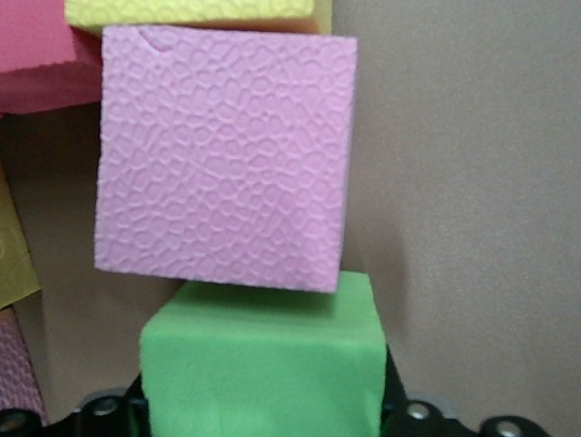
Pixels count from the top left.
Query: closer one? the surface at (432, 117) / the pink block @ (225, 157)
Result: The pink block @ (225, 157) is the nearer one.
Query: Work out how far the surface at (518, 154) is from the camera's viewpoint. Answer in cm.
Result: Maybe 15.9cm.
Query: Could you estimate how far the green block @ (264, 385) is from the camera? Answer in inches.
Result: About 4.6in from the camera.
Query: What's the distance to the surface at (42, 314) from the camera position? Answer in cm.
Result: Estimated at 18.9cm.
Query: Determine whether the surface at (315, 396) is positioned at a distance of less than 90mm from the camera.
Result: no
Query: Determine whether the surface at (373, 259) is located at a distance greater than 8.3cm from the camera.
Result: yes
